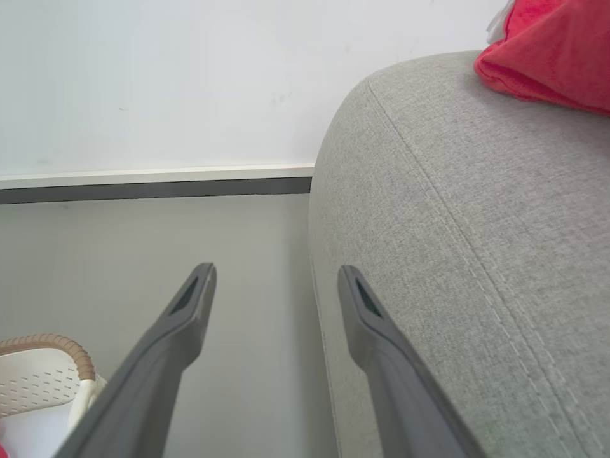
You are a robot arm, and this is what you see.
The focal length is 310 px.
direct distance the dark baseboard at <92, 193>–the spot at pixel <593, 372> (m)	0.768
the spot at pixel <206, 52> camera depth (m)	0.491
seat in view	Yes
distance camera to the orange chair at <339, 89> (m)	No orange chair in view
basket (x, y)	<14, 375>
